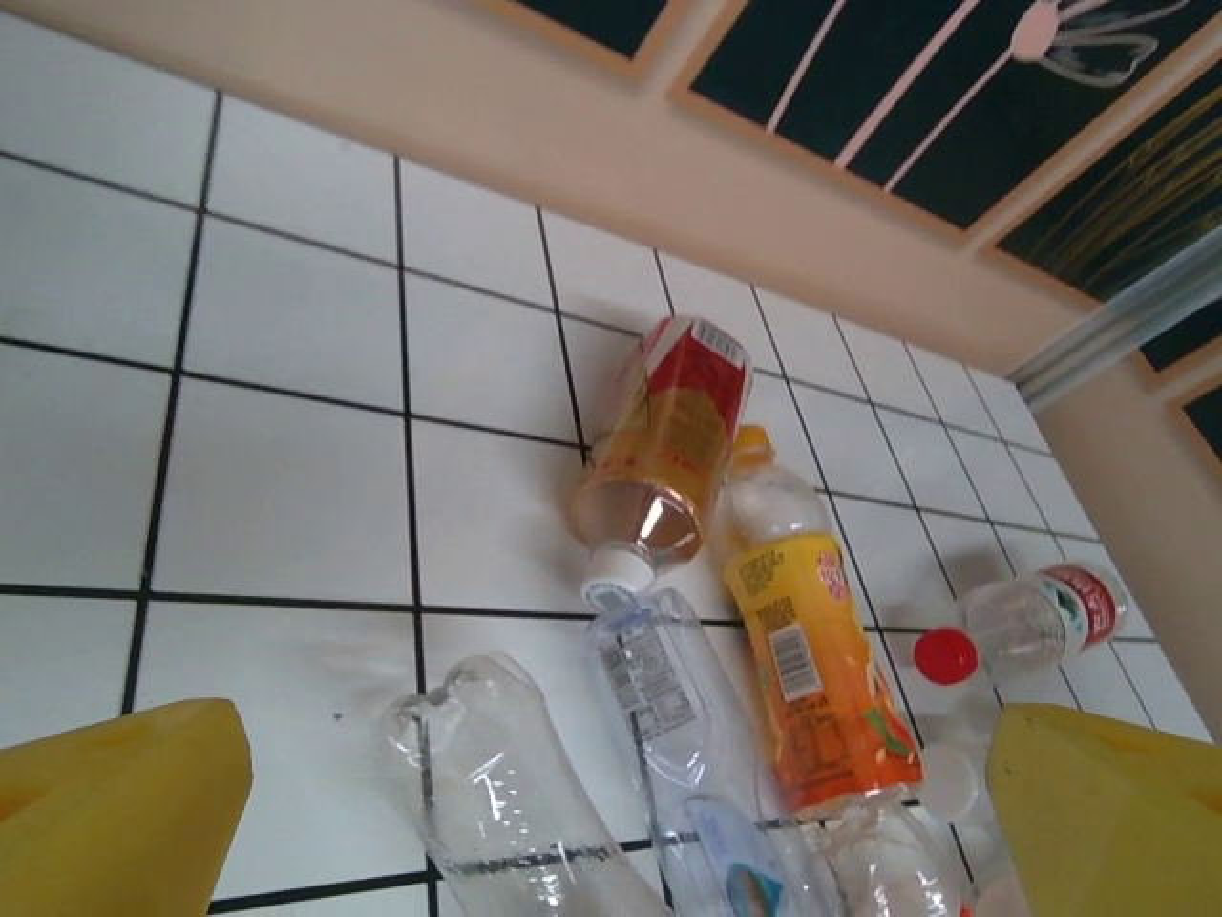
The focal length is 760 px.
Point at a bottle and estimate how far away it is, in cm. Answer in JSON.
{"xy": [646, 495], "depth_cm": 34.4}
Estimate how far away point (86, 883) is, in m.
0.07
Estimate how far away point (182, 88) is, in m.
0.40
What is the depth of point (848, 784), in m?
0.33
